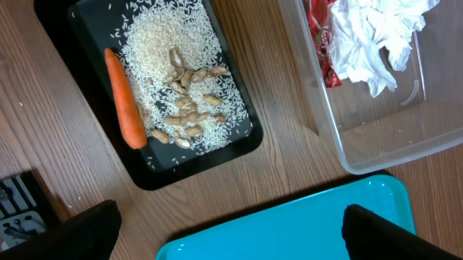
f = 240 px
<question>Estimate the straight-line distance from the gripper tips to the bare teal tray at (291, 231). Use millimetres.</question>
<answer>333</answer>
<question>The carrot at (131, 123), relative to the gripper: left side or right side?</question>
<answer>left</answer>
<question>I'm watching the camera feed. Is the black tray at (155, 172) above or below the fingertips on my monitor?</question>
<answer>above</answer>
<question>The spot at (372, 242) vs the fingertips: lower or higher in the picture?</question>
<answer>lower</answer>
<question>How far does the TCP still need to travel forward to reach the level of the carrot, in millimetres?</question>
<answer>209</answer>
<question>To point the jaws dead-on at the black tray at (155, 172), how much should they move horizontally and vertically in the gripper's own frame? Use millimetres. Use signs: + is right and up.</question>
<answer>[-116, -139]</answer>
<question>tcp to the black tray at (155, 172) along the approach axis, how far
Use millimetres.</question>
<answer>218</answer>
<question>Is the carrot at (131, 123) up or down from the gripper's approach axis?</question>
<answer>down</answer>
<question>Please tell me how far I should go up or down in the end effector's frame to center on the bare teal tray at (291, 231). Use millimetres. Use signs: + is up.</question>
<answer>-246</answer>
